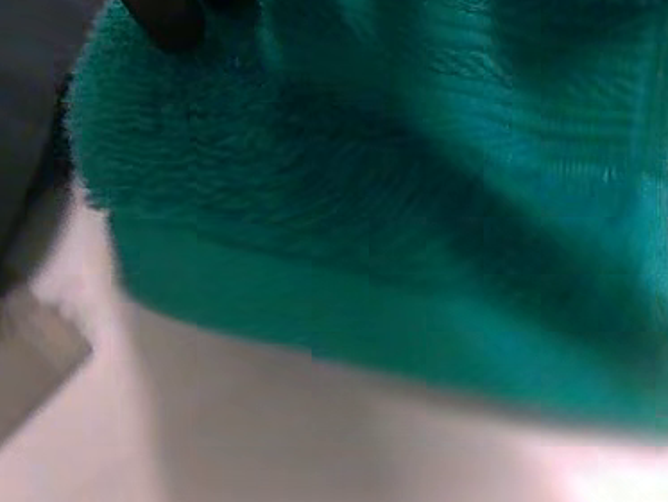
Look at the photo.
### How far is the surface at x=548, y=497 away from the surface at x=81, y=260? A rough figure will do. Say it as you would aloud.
Thirteen centimetres.

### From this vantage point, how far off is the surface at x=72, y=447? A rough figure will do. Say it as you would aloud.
Sixteen centimetres.

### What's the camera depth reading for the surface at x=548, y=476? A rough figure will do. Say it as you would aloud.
Thirteen centimetres.

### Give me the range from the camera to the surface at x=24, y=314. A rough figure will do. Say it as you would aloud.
Eighteen centimetres.

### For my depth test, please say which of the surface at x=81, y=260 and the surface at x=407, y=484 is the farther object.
The surface at x=81, y=260.

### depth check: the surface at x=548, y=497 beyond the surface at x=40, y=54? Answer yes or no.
No.

